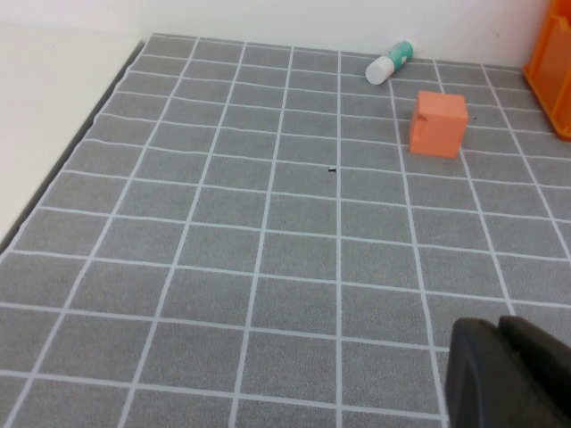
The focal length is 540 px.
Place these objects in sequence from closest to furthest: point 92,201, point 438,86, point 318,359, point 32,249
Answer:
point 318,359 → point 32,249 → point 92,201 → point 438,86

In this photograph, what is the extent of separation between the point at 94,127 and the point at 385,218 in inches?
9.38

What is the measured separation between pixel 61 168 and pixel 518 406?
1.230ft

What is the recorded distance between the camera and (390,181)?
39.5 cm

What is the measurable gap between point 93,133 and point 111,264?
5.78 inches

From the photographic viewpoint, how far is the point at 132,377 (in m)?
0.26

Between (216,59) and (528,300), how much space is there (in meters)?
0.36

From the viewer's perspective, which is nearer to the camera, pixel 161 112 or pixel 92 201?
pixel 92 201

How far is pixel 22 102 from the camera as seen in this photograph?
450 millimetres

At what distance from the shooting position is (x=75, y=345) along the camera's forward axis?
274 millimetres

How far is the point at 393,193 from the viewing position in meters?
0.39

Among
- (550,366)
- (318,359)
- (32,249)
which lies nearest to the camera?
(550,366)

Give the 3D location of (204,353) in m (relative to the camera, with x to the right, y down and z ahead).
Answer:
(-0.039, 0.067, 0.274)

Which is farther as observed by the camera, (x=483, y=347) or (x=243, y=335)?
(x=243, y=335)

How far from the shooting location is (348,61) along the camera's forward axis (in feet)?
1.78

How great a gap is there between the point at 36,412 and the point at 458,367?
21.0cm

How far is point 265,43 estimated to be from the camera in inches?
22.29

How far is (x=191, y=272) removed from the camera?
316 millimetres

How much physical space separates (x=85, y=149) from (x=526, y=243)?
317mm

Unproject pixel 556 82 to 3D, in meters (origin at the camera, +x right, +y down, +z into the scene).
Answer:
(0.236, -0.120, 0.468)

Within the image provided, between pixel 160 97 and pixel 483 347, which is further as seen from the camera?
pixel 160 97

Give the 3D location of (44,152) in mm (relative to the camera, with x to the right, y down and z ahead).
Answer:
(-175, -50, 398)

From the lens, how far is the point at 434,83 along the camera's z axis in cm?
51.8
